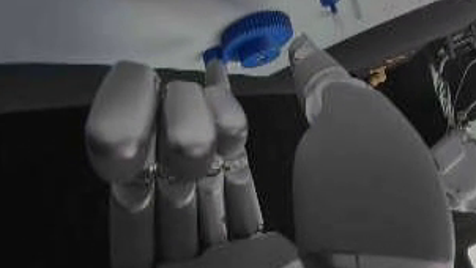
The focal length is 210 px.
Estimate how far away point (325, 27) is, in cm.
21.4
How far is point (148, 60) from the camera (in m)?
0.15
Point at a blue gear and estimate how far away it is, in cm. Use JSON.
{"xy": [257, 38], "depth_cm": 15.9}
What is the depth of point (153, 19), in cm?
11.0
